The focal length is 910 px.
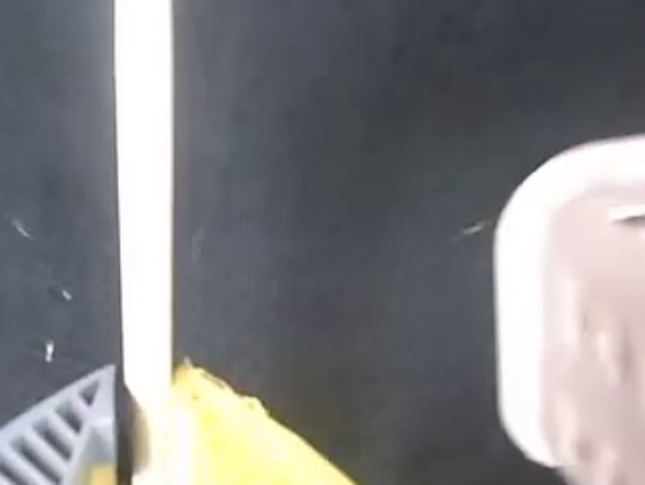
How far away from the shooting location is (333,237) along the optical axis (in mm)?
191

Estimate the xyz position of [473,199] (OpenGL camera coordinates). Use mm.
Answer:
(30, 9, -193)

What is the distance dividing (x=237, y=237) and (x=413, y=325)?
1.69 inches

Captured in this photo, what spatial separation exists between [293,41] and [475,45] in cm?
3.5

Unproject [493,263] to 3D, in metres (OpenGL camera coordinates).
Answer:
(0.035, -0.004, -0.198)

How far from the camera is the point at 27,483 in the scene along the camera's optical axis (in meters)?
0.101

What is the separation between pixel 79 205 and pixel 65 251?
0.010 metres

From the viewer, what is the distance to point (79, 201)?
180mm

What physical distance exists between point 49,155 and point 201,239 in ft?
0.116

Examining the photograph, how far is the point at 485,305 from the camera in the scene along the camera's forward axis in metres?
0.200

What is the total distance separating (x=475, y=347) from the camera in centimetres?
20.3

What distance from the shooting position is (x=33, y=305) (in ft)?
0.608

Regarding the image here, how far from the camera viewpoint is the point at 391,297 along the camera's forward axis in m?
0.197

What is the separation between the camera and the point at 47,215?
7.08 inches
